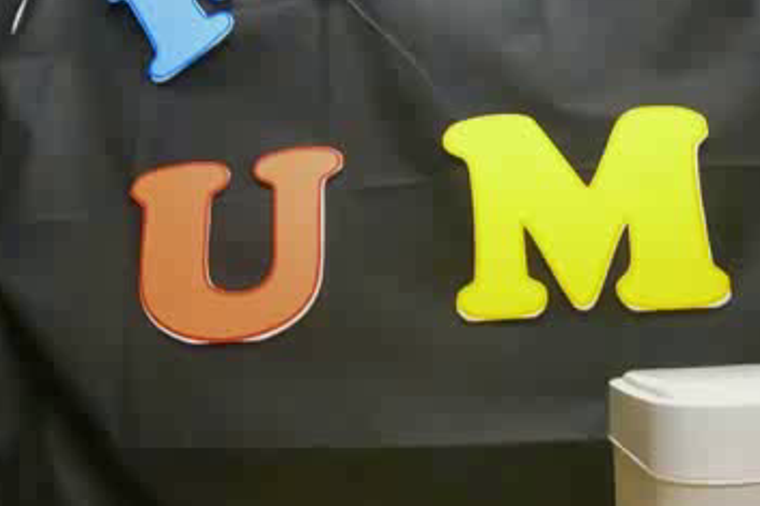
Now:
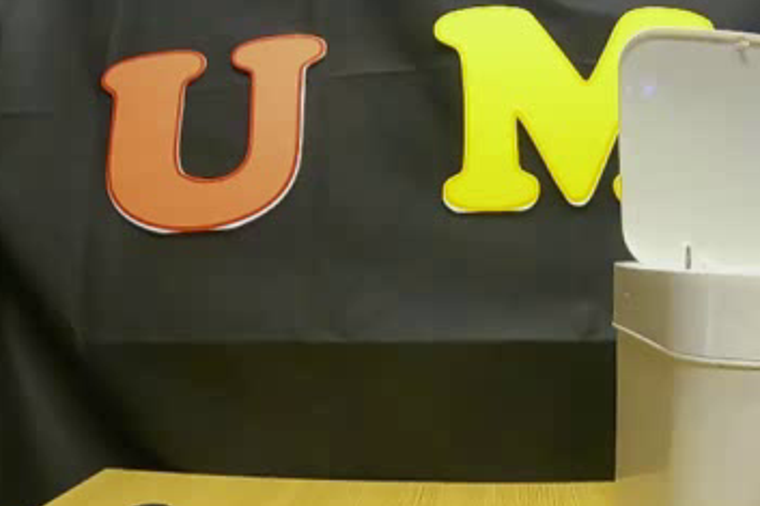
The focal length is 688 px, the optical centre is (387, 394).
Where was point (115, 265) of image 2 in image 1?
[150, 373]
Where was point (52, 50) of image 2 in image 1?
[82, 156]
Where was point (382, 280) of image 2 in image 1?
[402, 384]
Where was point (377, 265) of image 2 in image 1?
[397, 373]
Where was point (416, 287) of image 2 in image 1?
[435, 393]
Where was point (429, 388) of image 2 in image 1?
[450, 485]
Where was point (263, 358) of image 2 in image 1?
[292, 459]
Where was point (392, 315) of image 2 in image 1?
[413, 417]
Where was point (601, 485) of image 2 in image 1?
out of view
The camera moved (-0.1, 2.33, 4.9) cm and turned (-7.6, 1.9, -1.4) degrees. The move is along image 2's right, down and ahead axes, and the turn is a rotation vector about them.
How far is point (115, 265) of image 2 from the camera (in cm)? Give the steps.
Match in image 1: (150, 373)
Lens distortion: too large to triangulate
Depth ≈ 76.3 cm
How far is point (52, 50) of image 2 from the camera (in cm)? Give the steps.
Match in image 1: (82, 156)
Lens distortion: too large to triangulate
Depth ≈ 72.7 cm
